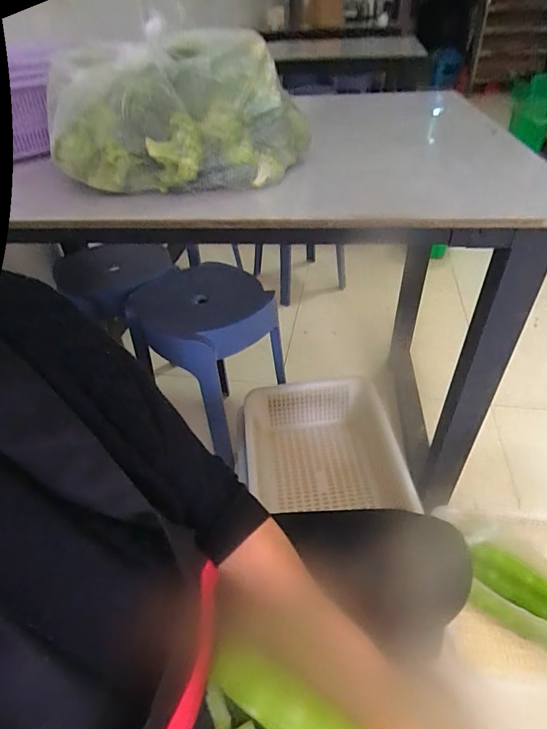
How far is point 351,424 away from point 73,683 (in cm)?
81.3

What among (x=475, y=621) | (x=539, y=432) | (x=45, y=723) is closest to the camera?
(x=45, y=723)

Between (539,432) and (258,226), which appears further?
(539,432)

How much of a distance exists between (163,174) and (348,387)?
629 mm

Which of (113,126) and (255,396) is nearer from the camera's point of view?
(113,126)

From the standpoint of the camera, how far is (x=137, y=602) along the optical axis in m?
0.23

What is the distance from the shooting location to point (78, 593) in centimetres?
20.8

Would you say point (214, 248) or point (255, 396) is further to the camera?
point (214, 248)

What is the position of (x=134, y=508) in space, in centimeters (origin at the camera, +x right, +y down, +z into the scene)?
(-7.2, 7.5, 22.2)

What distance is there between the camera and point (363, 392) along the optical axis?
0.96m

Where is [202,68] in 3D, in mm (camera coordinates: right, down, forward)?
(-74, -310, 443)

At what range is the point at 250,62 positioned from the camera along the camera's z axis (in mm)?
495

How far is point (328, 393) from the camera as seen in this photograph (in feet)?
3.18

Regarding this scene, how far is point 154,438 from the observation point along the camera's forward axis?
0.26 metres

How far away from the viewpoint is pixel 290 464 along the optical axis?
3.178ft

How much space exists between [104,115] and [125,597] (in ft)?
1.60

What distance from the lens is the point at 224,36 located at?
513mm

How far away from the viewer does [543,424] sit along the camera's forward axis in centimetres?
110.3

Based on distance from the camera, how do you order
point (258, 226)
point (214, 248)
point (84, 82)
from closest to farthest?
point (258, 226) < point (84, 82) < point (214, 248)

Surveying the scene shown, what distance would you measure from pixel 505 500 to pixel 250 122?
868 mm

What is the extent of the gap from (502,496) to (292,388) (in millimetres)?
502

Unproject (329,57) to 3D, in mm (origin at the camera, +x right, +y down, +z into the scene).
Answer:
(251, -1382, 1909)

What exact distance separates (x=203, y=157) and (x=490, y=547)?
0.83 metres
